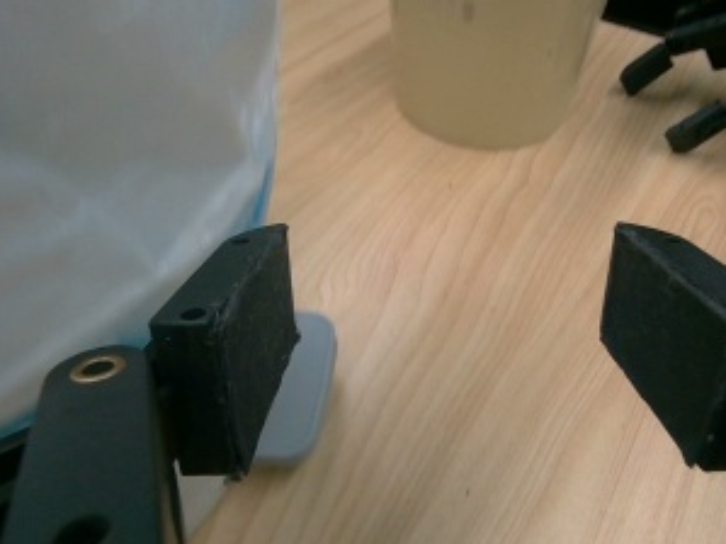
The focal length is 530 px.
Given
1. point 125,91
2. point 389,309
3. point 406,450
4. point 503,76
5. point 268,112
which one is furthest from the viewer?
point 503,76

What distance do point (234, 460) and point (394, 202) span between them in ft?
0.876

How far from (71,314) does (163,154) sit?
3.3 centimetres

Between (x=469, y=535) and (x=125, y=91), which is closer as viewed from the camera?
(x=125, y=91)

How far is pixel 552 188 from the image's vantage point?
1.127 ft

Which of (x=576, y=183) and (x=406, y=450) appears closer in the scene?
(x=406, y=450)

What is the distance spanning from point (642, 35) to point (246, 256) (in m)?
0.538

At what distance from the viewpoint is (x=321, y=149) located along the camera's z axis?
0.375 metres

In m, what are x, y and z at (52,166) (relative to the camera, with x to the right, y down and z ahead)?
(-0.047, -0.016, 0.086)

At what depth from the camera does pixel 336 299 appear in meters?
0.287

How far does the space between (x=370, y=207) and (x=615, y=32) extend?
0.347m

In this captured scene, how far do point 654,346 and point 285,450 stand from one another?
0.499 ft

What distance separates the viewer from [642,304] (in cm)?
9.0

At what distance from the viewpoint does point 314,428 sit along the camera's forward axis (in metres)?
0.209

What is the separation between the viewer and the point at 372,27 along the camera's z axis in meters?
0.496

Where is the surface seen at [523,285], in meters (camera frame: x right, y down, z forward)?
(0.090, 0.007, 0.289)

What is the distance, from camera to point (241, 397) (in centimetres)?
8.4

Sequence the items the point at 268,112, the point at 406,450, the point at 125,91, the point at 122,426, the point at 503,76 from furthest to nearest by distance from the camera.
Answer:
the point at 503,76, the point at 406,450, the point at 268,112, the point at 125,91, the point at 122,426

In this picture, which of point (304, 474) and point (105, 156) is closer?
point (105, 156)

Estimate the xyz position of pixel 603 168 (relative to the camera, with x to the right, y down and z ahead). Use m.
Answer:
(0.169, -0.073, 0.355)

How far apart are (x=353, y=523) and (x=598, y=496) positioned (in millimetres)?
104

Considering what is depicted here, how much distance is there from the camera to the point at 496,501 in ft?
0.704

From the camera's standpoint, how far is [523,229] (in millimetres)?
318
